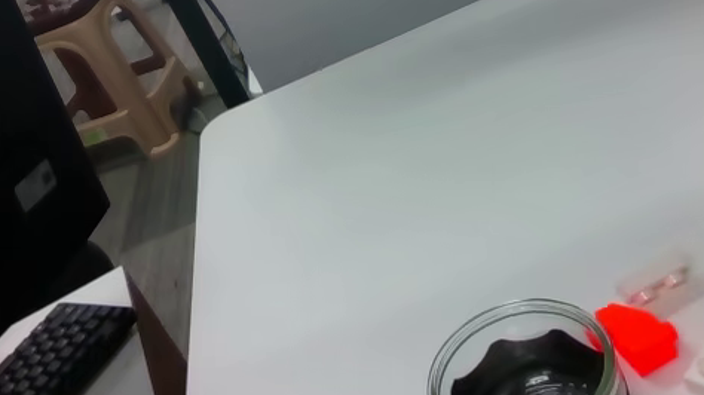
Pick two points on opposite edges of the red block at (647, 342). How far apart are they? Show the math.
True span ≈ 3.0 cm
Edge pixels: (625, 307), (661, 364)
Span in the image = √((661 − 625)² + (364 − 307)²) = 67 px
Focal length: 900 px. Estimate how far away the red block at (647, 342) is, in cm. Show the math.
Depth = focal length × true span / span in the image = 900 × 3.0 / 67 = 40.3 cm
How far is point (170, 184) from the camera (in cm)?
235.1
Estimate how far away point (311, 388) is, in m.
0.463
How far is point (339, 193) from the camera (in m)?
0.602
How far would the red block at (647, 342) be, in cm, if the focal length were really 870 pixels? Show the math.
Depth = focal length × true span / span in the image = 870 × 3.0 / 67 = 39.0 cm
